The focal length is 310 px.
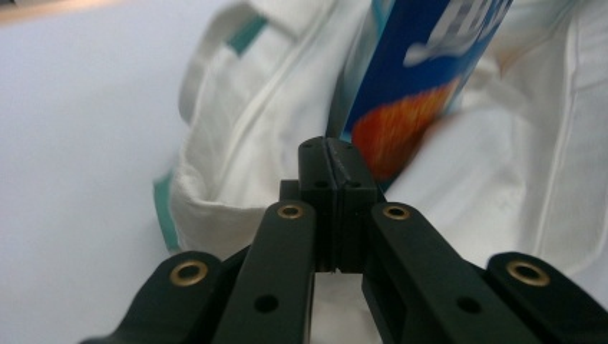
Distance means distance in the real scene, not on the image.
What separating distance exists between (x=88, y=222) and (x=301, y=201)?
0.17 meters

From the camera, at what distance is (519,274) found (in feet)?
0.20

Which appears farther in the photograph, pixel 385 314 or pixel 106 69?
pixel 106 69

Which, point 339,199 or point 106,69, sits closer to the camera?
point 339,199

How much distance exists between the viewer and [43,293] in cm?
16.4

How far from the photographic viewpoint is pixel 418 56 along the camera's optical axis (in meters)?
0.13

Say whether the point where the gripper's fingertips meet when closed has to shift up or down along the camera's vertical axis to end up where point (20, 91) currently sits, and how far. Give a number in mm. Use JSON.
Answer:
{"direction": "up", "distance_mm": 68}

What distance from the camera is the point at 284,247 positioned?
0.215 feet

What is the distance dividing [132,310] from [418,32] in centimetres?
13.2

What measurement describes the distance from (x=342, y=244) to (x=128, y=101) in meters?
0.23

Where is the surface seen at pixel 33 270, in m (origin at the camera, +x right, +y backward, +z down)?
(-0.148, -0.170, 0.054)

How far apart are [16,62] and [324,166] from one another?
298 millimetres

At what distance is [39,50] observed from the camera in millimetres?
262

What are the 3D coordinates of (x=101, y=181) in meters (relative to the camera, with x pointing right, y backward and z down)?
(-0.134, -0.205, 0.007)

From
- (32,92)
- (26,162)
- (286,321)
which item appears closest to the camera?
(286,321)

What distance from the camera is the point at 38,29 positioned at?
0.905ft

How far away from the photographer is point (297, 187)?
0.10 metres

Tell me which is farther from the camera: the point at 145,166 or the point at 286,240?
the point at 145,166

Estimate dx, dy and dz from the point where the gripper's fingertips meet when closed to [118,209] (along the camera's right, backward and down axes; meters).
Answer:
(-0.128, -0.084, 0.018)

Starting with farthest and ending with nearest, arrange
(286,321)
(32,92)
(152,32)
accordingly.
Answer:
(152,32) > (32,92) > (286,321)

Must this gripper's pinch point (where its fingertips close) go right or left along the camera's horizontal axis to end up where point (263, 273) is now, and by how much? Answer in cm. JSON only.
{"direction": "left", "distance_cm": 1.8}

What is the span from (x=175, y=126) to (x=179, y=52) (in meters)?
0.09

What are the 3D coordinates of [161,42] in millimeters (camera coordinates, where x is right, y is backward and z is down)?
(-135, -294, -123)

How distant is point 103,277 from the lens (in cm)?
17.4

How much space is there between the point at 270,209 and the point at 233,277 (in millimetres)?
19

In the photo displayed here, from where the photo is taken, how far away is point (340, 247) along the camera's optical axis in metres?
0.09

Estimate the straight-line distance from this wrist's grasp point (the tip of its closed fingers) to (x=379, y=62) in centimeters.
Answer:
6.3
